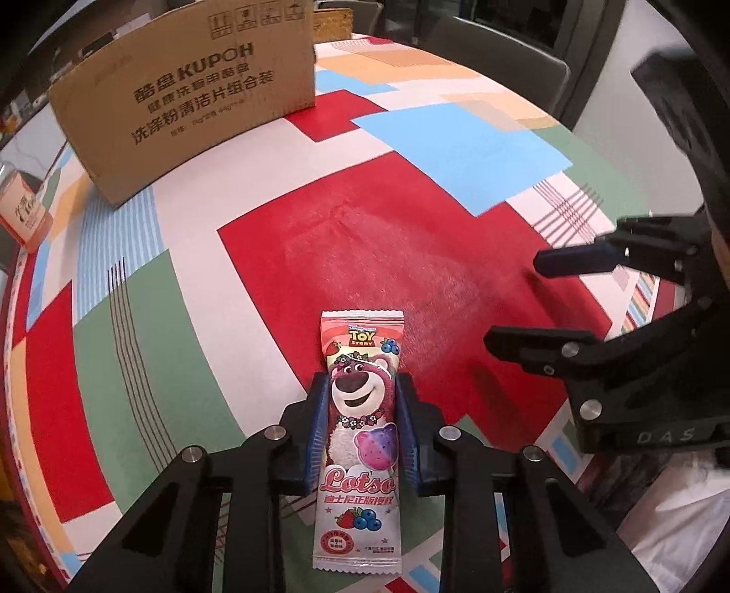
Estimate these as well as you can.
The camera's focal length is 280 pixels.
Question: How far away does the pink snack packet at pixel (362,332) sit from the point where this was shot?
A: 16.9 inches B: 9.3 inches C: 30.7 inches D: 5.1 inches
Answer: D

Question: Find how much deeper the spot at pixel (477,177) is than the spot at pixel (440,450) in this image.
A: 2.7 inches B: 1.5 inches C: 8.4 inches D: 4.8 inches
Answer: D

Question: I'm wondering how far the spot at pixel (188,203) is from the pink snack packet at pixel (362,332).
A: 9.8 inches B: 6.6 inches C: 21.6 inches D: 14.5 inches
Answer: B

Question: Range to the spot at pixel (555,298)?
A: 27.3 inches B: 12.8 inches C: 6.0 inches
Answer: C

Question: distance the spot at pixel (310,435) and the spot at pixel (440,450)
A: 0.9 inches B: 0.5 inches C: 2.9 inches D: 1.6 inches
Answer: D

